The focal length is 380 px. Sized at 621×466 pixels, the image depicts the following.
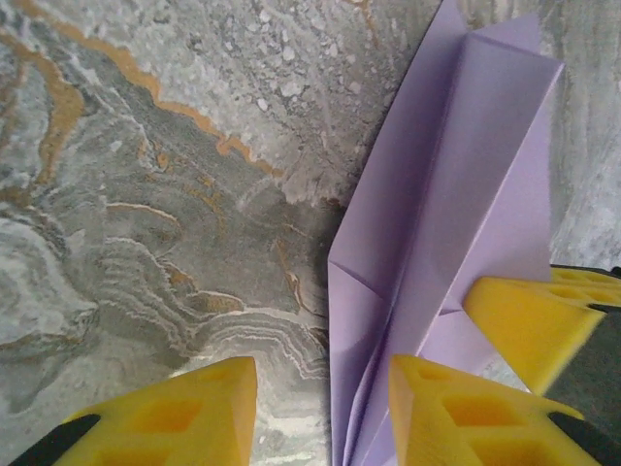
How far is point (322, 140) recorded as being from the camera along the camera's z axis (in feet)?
0.34

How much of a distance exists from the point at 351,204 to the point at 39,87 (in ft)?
0.27

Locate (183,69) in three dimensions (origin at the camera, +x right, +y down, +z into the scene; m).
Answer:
(-0.026, -0.032, 0.074)

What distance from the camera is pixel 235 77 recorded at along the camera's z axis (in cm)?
8.1

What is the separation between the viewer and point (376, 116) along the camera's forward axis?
0.378 ft

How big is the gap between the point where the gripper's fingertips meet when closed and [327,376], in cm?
4.8

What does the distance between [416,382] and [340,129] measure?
68 millimetres

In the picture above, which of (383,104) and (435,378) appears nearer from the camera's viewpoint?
(435,378)

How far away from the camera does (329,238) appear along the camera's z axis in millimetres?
117

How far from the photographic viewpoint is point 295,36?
8.8 centimetres

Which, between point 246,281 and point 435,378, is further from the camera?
point 246,281

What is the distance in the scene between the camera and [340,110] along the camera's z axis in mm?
104

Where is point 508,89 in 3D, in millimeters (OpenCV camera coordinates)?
(55, -41, 107)

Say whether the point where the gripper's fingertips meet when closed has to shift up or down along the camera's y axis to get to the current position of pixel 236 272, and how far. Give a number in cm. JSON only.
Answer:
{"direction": "up", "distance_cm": 2.5}

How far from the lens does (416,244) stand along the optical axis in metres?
0.13

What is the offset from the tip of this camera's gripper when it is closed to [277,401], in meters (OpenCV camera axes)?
(-0.013, 0.019, 0.030)

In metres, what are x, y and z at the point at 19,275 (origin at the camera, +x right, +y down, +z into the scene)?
(-0.051, 0.007, 0.065)

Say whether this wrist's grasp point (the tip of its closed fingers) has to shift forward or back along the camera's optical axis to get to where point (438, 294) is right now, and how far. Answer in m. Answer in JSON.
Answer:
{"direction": "forward", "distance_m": 0.025}

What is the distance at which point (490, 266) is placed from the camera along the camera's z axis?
14.3 centimetres

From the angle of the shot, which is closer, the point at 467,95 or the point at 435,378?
the point at 435,378

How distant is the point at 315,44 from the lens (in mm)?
93

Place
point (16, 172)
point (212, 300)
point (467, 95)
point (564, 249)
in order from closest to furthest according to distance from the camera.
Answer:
point (16, 172), point (212, 300), point (467, 95), point (564, 249)

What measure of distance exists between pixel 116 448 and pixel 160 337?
3.2 centimetres

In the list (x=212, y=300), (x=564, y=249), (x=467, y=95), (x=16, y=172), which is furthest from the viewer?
(x=564, y=249)

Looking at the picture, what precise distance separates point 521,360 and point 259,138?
11.2cm

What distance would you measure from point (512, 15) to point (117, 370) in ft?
0.60
